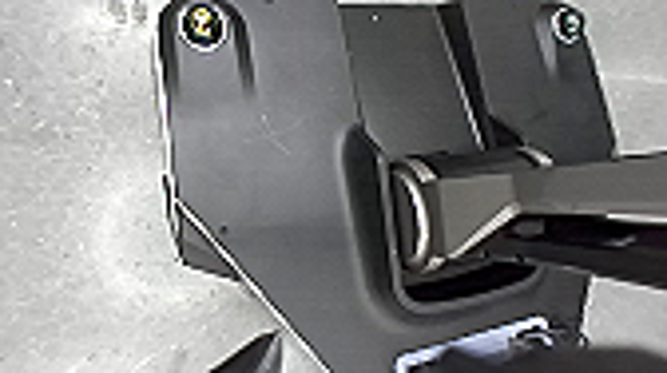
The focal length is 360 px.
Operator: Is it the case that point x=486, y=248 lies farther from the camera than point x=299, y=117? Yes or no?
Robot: No.
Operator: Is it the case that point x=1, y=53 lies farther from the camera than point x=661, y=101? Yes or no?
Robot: No.
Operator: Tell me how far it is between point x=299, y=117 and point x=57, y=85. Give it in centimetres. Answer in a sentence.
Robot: distance from point x=299, y=117 to point x=57, y=85 is roughly 49.9 centimeters
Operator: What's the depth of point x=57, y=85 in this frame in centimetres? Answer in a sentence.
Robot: The range from the camera to point x=57, y=85 is 63.3 centimeters.
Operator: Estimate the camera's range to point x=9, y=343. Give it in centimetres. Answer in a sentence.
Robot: Point x=9, y=343 has a depth from the camera of 60.6 centimeters.
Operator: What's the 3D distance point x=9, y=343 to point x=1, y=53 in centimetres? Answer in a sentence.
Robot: The vector from point x=9, y=343 to point x=1, y=53 has a length of 49.1 centimeters.
